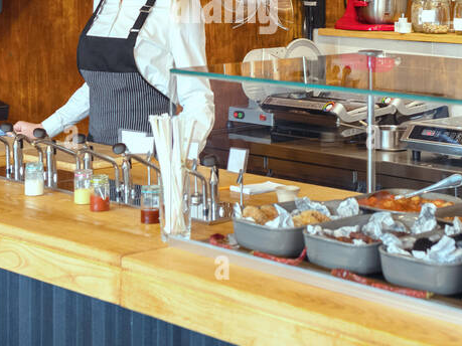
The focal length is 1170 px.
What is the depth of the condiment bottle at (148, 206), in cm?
256.6
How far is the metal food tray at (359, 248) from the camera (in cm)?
197.2
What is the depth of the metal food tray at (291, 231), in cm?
209.4
